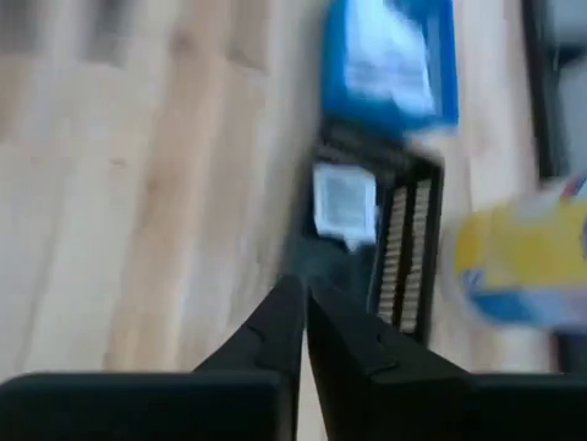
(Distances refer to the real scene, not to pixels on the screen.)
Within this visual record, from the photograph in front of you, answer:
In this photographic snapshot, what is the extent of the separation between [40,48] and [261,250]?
0.211m

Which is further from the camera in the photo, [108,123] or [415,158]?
[415,158]

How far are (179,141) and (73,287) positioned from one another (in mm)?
125

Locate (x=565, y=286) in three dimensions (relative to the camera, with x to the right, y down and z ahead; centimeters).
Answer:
(17.6, 4.2, 26.8)

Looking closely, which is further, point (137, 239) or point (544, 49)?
point (544, 49)

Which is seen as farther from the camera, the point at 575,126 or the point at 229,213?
the point at 575,126

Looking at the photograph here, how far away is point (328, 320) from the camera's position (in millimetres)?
80

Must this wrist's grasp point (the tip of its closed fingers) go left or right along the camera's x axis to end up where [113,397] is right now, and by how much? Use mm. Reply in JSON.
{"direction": "left", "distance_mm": 19}

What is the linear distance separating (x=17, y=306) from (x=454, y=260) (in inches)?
12.80

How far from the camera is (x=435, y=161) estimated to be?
316 mm

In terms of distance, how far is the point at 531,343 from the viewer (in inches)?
15.17

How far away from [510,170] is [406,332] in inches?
9.73

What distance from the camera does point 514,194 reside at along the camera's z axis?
16.87 inches

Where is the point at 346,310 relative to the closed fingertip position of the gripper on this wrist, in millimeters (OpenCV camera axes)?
(8, -1, -27)

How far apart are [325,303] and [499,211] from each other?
0.289 meters

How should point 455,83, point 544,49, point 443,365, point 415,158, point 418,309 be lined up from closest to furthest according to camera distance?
point 443,365, point 418,309, point 415,158, point 455,83, point 544,49

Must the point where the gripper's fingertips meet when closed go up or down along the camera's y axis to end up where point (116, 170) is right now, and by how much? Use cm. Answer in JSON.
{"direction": "up", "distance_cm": 5.3}

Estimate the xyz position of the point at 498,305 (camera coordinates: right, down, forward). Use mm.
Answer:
(159, 66, 319)

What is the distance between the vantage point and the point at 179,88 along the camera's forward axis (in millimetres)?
301

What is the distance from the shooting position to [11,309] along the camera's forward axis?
0.223 meters

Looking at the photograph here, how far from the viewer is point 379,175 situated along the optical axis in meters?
0.341

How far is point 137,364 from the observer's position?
0.801ft

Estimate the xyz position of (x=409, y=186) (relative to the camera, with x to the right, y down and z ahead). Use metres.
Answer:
(0.095, -0.028, 0.337)

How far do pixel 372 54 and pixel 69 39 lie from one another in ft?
0.772

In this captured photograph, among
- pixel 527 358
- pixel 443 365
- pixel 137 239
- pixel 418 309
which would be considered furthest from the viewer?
pixel 527 358

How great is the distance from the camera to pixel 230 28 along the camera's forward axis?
1.095 feet

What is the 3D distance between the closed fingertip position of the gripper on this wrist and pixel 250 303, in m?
0.182
